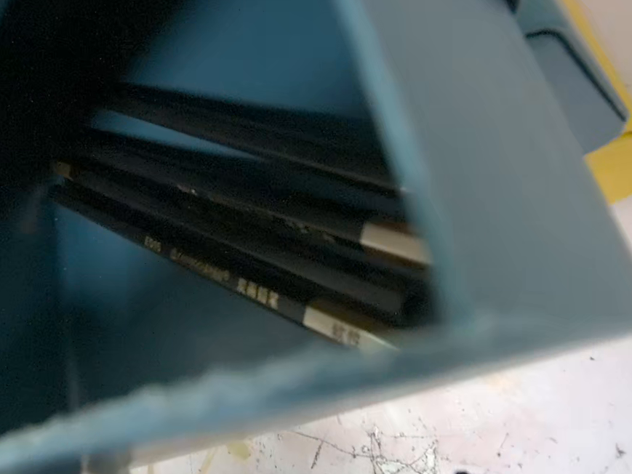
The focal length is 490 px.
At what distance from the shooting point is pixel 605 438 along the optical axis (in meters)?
0.209

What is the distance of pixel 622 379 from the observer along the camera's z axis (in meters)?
0.207

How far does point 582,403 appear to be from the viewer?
0.706 ft

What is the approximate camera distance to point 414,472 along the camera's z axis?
259mm

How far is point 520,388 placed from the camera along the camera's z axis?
0.756 ft

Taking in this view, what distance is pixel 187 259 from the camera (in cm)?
11.1

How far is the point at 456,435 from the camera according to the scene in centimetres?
24.7
